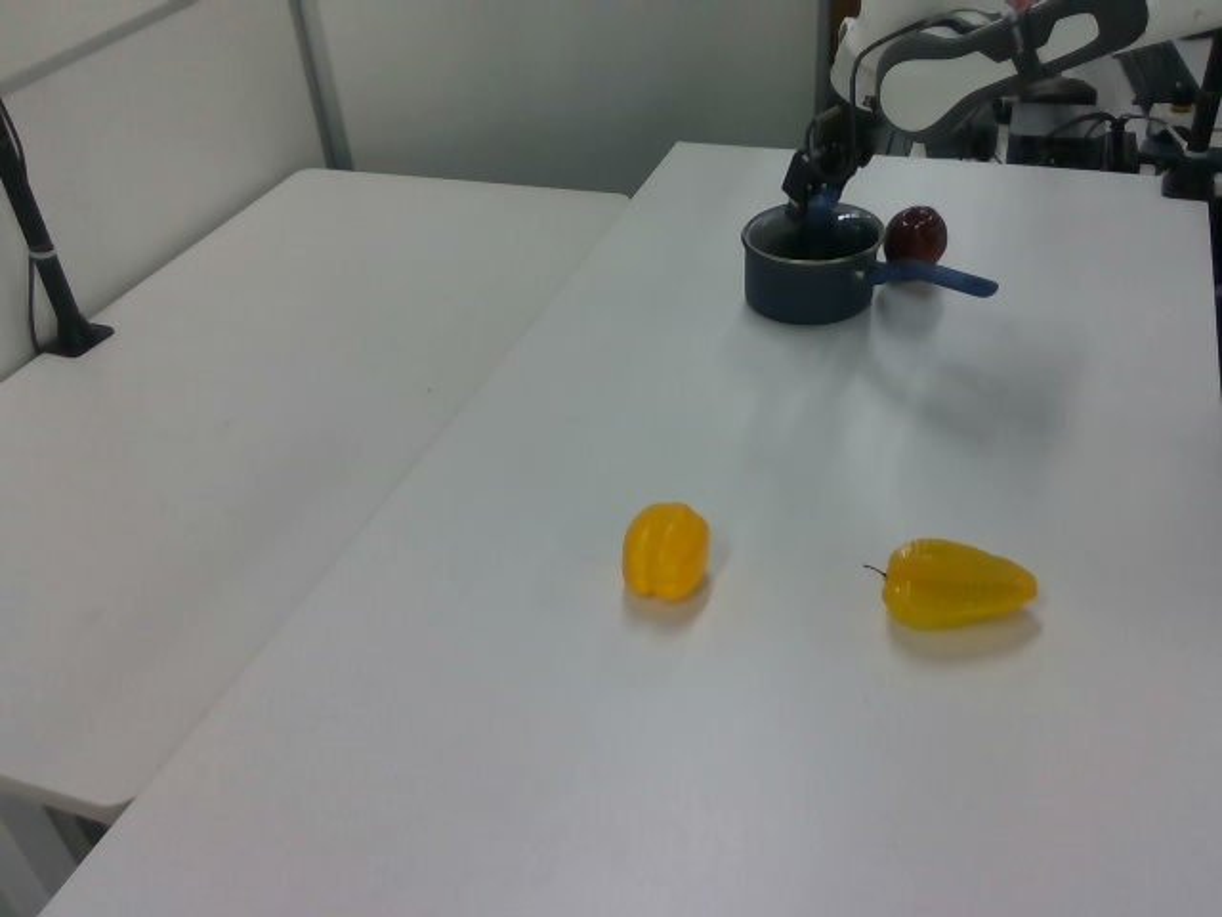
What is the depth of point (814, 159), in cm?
129.7
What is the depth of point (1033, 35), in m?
1.006
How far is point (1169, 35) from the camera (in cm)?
97.9
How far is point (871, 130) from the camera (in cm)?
127.3
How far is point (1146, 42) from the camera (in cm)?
98.5
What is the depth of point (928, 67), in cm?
107.1
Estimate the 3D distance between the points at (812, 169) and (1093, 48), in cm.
35.9
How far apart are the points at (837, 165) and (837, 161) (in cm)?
0.4
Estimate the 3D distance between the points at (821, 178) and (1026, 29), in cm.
34.9
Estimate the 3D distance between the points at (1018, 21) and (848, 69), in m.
0.237
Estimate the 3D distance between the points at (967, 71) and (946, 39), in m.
0.046
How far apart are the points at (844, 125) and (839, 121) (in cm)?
0.8
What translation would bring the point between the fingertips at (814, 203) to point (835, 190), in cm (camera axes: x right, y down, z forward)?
2.8, -1.9, 1.2
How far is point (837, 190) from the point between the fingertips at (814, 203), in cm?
3.6
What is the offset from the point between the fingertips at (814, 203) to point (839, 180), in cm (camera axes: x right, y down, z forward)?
3.0, -2.8, 0.0
